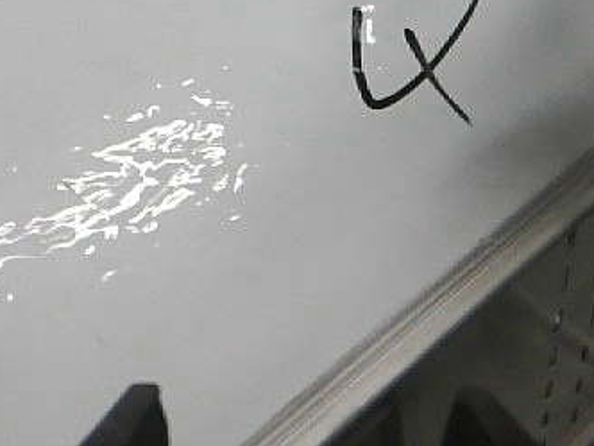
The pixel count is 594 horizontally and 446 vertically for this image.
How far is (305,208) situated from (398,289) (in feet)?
0.14

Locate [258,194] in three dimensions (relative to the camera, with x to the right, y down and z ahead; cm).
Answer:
(-1.3, -1.0, 29.2)

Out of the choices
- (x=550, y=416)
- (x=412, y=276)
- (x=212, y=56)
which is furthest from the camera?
(x=550, y=416)

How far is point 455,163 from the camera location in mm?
313

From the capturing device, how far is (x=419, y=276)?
30.8 centimetres

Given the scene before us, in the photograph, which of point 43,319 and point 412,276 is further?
point 412,276

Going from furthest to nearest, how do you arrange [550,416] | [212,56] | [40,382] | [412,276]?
1. [550,416]
2. [412,276]
3. [212,56]
4. [40,382]

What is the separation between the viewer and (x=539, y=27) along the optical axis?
327mm

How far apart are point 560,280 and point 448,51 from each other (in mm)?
249

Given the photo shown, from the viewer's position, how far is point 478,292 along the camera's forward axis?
0.31 metres

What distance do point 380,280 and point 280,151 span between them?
0.06 meters

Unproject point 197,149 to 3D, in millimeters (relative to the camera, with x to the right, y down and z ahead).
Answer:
(-32, -24, 285)

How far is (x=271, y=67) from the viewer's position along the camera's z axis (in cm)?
29.3

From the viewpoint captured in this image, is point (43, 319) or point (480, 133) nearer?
point (43, 319)

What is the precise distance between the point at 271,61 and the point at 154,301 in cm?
8.8

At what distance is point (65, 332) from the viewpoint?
268 millimetres

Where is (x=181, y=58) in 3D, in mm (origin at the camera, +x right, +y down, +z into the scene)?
(-37, -53, 282)

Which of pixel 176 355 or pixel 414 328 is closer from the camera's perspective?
pixel 176 355

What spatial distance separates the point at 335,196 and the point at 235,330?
0.06 m

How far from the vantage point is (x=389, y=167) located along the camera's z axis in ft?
1.00

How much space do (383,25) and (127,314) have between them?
13.0cm

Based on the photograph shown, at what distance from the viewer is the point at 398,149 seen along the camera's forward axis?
305 mm

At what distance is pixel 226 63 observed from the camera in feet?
0.94
